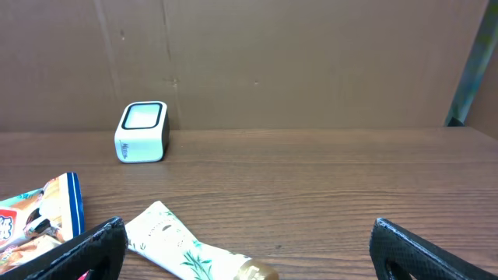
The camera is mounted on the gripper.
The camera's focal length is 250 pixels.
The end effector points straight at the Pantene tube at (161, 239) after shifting 0.099 m to the left and 0.155 m down.
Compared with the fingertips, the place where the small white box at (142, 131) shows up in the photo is higher.
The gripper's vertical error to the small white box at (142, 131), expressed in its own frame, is 0.117 m down.
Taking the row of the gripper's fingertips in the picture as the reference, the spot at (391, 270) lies below it.
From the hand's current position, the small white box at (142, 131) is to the left.
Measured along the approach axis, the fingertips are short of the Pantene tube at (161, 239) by 0.143 m.
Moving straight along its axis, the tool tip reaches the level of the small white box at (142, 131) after 0.374 m.
